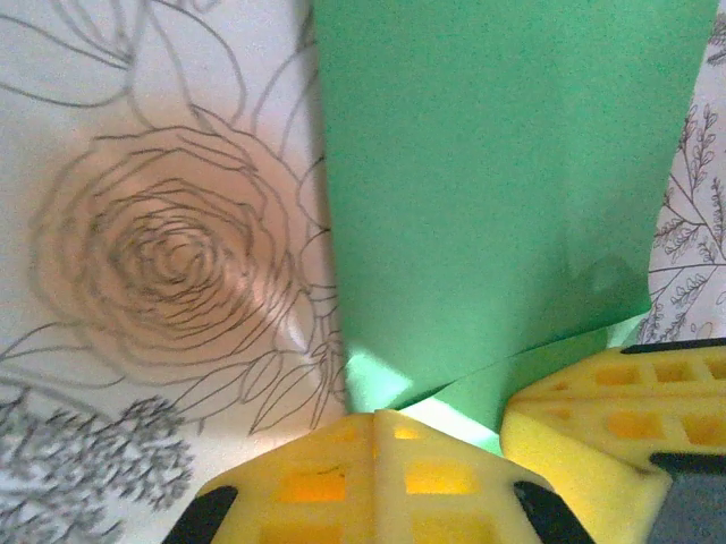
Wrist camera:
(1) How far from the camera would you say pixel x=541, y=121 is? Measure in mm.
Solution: 93 millimeters.
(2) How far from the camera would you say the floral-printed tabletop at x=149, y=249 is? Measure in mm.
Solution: 66 millimeters.
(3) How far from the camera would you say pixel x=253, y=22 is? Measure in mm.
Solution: 63 millimeters.
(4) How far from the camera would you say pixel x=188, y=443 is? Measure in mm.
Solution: 78 millimeters.
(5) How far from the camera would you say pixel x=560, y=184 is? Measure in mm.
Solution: 101 millimeters.
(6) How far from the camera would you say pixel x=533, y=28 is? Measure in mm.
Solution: 84 millimeters.
